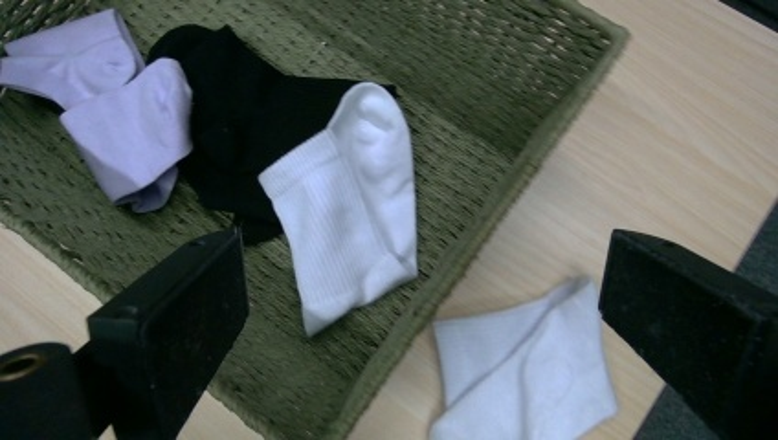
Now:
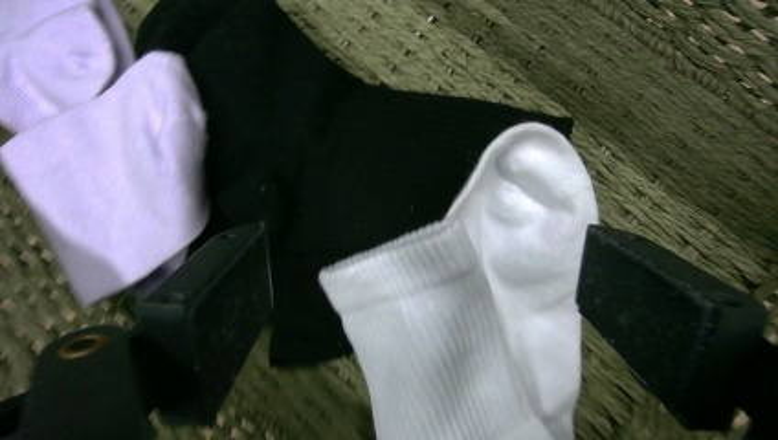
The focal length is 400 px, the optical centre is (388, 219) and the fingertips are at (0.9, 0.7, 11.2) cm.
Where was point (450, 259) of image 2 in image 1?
[327, 148]
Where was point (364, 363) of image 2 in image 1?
[285, 225]
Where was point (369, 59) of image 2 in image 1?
[289, 66]
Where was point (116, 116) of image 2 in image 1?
[136, 94]
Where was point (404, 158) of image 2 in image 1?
[308, 114]
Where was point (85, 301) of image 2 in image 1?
[113, 198]
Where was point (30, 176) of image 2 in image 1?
[80, 129]
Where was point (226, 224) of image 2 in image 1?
[204, 153]
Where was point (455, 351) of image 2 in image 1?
[336, 206]
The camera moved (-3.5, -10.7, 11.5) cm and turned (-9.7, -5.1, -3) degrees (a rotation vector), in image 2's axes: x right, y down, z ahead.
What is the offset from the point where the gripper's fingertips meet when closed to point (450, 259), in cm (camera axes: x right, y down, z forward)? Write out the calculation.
Same point in image 1: (327, 148)
Lens distortion: small
With the camera's turn undone = (327, 148) rotated by (9.7, 5.1, 3) degrees = (367, 74)
Shift in y = 74 − 259 = -185 px
Pixels from centre = 74 − 219 = -145 px
Depth = (focal length × move down − pixels from centre × move ahead) ÷ shift = (400 × (-10.7) − (-145) × 11.5) ÷ (-185) = (-4280 − (-1667.5)) ÷ (-185) = -2612.5 ÷ (-185) = 14.1 cm
Right of the camera = (x − centre x) × depth ÷ focal length = (450 − 388) × 14.1 ÷ 400 = 2.2 cm
Down from the camera = (y − centre y) × depth ÷ focal length = (259 − 219) × 14.1 ÷ 400 = 1.4 cm
From the fingertips = (right, down, depth) − fingertips = (2.2, 1.4, 14.1) − (0.9, 0.7, 11.2) = (1.3, 0.7, 2.9) cm
Between the fingers? no
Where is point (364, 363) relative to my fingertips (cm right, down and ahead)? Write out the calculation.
Same point in image 1: (285, 225)
Lens distortion: small
With the camera's turn undone = (285, 225) rotated by (9.7, 5.1, 3) degrees = (323, 153)
Shift in y = 153 − 363 = -210 px
Pixels from centre = 153 − 219 = -66 px
Depth = (focal length × move down − pixels from centre × move ahead) ÷ shift = (400 × (-10.7) − (-66) × 11.5) ÷ (-210) = (-4280 − (-759)) ÷ (-210) = -3521 ÷ (-210) = 16.8 cm
Right of the camera = (x − centre x) × depth ÷ focal length = (364 − 388) × 16.8 ÷ 400 = -1.0 cm
Down from the camera = (y − centre y) × depth ÷ focal length = (363 − 219) × 16.8 ÷ 400 = 6.0 cm
From the fingertips = (right, down, depth) − fingertips = (-1.0, 6.0, 16.8) − (0.9, 0.7, 11.2) = (-1.9, 5.3, 5.6) cm
Between the fingers? no
